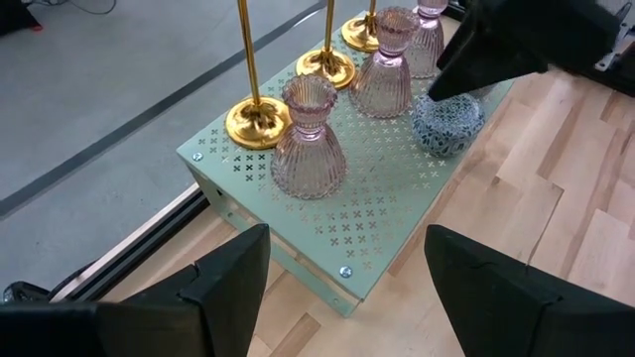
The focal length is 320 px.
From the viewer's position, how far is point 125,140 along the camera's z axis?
59.28 inches

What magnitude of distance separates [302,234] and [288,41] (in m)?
1.93

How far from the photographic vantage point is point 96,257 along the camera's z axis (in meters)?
1.20

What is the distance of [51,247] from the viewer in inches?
47.95

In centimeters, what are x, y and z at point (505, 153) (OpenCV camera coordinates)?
(28.3, -4.4, 48.8)

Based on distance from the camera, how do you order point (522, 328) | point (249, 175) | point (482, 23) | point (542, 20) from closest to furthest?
point (522, 328) → point (542, 20) → point (482, 23) → point (249, 175)

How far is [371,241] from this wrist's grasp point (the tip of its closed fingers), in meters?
0.16

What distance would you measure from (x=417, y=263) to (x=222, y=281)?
362 millimetres

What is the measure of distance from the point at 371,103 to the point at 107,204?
4.504ft

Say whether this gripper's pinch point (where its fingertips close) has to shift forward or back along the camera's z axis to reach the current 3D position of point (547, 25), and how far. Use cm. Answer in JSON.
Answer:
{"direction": "forward", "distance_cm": 4.3}

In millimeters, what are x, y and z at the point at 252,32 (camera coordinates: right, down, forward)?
(-423, -935, 2000)

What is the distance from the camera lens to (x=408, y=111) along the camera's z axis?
344 millimetres

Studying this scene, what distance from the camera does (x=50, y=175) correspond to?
1391 mm

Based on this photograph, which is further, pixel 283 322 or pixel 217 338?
pixel 283 322

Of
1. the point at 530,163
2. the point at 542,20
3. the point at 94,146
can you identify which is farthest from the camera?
the point at 94,146

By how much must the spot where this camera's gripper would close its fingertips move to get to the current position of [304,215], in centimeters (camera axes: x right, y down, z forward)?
(-2.4, 1.0, 16.3)

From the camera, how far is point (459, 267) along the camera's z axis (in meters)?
0.09

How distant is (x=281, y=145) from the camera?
0.27 m

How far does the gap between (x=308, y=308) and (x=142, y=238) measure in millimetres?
214

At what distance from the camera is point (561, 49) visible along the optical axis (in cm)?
15.6

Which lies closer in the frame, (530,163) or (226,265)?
(226,265)

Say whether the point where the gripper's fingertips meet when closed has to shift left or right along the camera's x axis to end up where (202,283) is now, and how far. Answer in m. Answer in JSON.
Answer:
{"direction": "left", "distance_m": 0.034}

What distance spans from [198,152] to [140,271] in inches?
7.10

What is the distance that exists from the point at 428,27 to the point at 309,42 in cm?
176.1

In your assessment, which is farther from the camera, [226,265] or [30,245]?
[30,245]

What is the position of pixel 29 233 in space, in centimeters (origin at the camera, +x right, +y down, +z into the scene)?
(-114.0, 20.3, 124.5)

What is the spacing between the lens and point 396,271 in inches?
15.22
